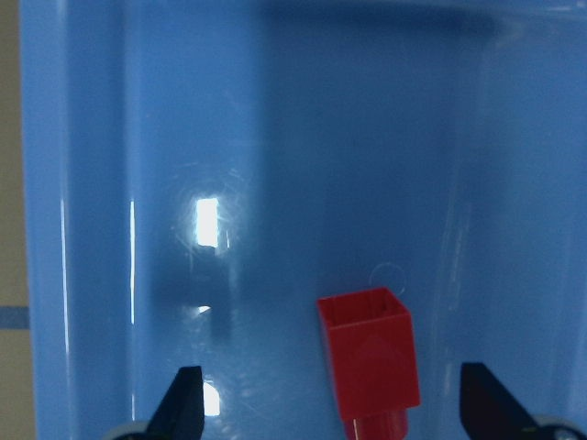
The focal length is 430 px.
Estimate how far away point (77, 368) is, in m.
0.139
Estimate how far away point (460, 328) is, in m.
0.184
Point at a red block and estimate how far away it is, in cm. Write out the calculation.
Location: (368, 323)
Edge pixels: (332, 374), (414, 358)
Apparent size = sqrt((414 - 332)^2 + (374 - 358)^2) = 84 px
True size: about 3.0 cm
Depth = focal length * true size / apparent size = 430 * 3.0 / 84 = 15.4 cm
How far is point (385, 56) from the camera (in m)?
0.164
